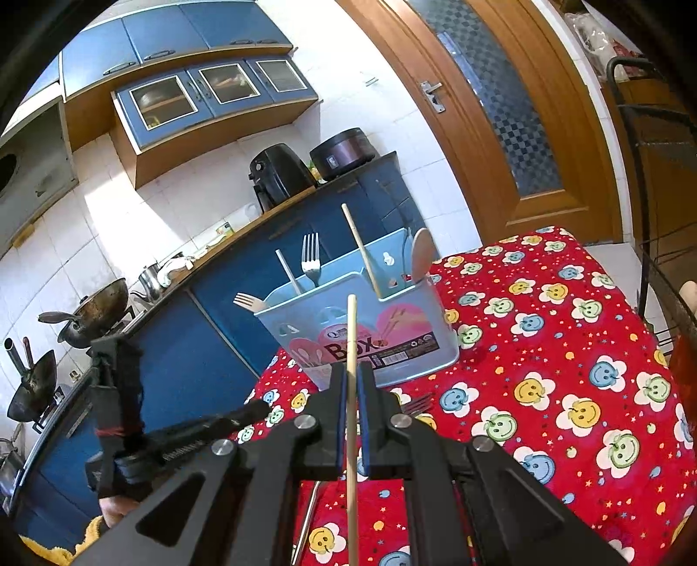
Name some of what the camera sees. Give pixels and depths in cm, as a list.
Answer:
- wooden spoon (421, 257): 20.6 cm
- box (384, 348): 27.2 cm
- wooden chopstick (362, 252): 28.1 cm
- pale chopstick (289, 272): 32.4 cm
- wooden fork (247, 301): 30.7 cm
- metal fork (310, 257): 31.4 cm

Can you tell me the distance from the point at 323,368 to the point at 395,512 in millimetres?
187

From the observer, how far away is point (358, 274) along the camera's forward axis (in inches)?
9.12

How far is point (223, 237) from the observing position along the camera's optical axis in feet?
3.523

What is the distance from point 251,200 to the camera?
1284 mm

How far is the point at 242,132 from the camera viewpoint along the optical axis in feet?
3.806

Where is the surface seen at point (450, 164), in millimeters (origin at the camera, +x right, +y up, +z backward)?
(524, 714, -1176)

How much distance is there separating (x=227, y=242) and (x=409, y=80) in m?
1.170

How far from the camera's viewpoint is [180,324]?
0.596m

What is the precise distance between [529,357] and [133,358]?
369 millimetres

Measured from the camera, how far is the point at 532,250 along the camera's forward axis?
0.345m

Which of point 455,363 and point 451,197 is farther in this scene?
point 451,197

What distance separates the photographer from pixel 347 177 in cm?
106.4

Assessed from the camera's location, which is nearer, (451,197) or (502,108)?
(502,108)

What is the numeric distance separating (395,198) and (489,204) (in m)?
0.506

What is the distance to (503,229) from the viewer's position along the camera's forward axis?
4.047 ft

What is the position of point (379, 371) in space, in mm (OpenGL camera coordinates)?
(33, -76, -290)

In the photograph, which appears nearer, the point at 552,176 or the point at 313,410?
the point at 313,410
